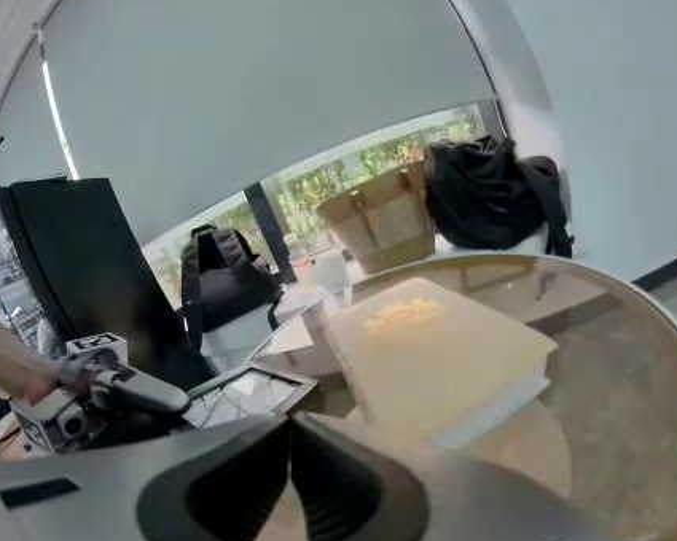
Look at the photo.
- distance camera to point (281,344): 16 inches.
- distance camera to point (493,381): 6 inches.
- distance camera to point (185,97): 25 inches.
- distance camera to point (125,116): 25 inches.
